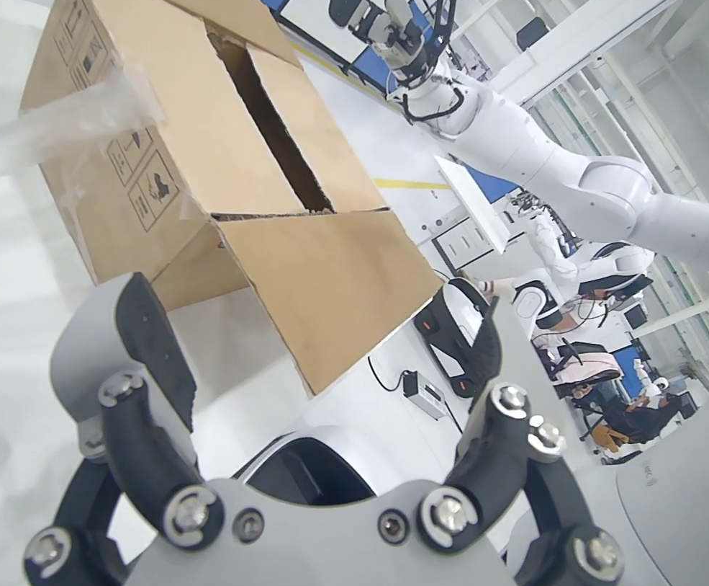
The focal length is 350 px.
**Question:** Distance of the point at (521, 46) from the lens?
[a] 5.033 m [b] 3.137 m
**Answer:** [a] 5.033 m

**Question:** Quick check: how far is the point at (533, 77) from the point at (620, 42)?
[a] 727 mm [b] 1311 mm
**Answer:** [b] 1311 mm

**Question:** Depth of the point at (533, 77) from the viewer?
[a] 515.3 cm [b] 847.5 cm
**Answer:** [a] 515.3 cm

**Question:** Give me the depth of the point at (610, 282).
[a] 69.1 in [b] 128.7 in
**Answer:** [a] 69.1 in

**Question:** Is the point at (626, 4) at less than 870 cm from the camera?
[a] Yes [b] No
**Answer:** [a] Yes

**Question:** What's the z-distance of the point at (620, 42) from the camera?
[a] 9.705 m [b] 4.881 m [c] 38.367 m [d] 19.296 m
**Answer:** [b] 4.881 m

